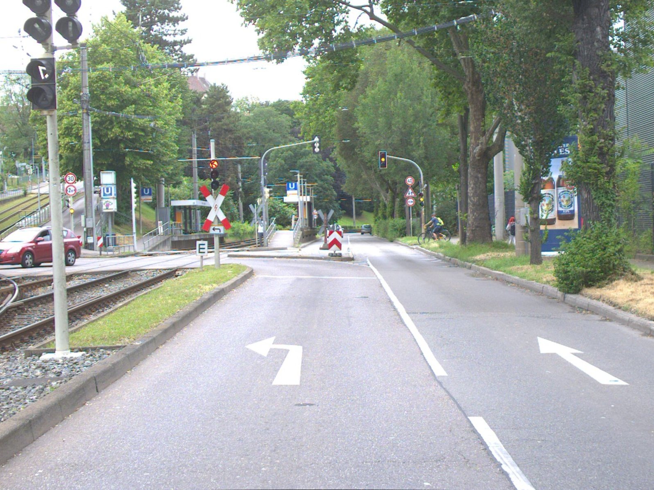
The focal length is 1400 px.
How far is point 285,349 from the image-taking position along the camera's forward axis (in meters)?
16.3

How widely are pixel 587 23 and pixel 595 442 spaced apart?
54.5 feet

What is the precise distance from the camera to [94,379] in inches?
472

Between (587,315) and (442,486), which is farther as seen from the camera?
(587,315)

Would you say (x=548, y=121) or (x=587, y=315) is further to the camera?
(x=548, y=121)

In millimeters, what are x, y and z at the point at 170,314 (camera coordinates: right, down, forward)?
(-2234, 987, 19965)

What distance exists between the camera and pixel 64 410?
10321mm

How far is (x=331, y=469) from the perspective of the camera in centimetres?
848

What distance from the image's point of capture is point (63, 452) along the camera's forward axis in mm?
9170

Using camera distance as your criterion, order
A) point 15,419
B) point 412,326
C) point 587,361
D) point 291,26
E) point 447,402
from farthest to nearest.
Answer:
point 291,26 → point 412,326 → point 587,361 → point 447,402 → point 15,419

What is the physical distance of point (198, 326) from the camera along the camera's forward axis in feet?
63.0

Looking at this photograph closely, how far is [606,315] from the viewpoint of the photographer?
21657 mm

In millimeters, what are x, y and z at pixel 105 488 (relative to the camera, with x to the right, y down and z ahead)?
(-1265, 1382, 7978)

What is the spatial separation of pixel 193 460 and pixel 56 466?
84 centimetres

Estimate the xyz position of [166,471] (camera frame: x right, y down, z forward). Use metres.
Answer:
(-0.97, 1.37, 8.52)

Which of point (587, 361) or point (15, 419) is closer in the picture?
point (15, 419)

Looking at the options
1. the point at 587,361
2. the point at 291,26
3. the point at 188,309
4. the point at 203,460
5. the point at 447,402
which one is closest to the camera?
the point at 203,460

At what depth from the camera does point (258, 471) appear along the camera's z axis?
27.7ft

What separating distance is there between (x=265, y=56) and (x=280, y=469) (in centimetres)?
3347

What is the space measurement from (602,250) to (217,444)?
15986 millimetres

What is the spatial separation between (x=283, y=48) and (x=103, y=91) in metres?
33.2

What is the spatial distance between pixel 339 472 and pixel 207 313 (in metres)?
12.7

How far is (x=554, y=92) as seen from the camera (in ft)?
109
